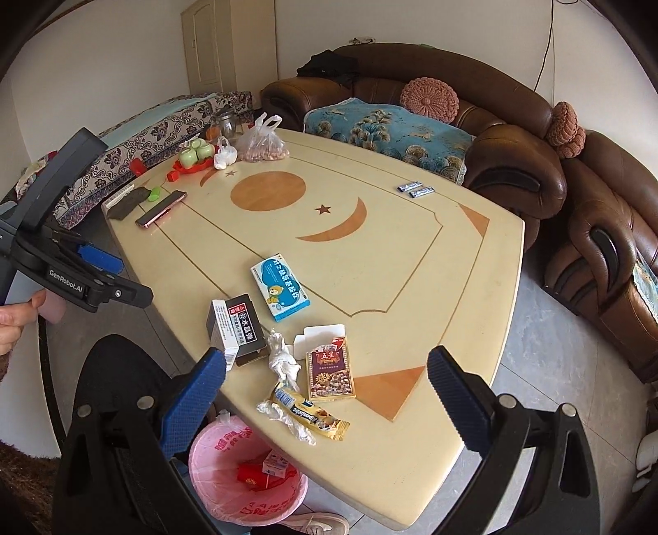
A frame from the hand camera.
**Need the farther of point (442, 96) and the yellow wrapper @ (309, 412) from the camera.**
Point (442, 96)

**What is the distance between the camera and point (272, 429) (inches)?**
11.2 inches

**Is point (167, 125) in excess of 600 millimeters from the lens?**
Yes

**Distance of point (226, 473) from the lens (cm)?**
47.4 centimeters

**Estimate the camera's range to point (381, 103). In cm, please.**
136.6 centimeters

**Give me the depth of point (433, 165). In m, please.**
0.973 meters

